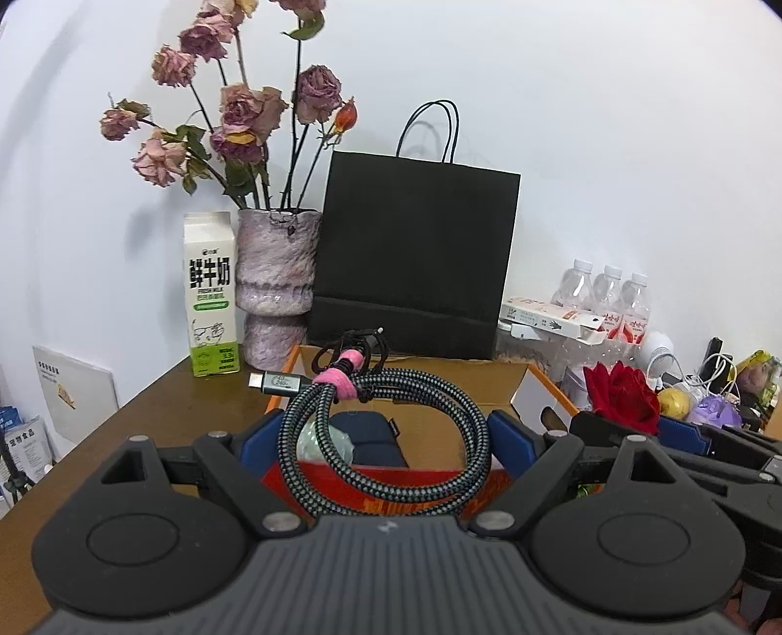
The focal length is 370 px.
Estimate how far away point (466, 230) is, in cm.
44.9
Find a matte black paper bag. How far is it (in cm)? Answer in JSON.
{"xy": [413, 254], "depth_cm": 46.7}
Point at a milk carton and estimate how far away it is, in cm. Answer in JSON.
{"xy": [211, 293], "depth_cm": 45.9}
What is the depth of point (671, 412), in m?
0.428
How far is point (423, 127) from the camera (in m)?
0.515
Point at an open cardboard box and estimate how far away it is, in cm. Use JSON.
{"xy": [494, 374], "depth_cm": 49.2}
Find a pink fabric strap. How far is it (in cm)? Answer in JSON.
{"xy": [340, 379], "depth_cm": 16.2}
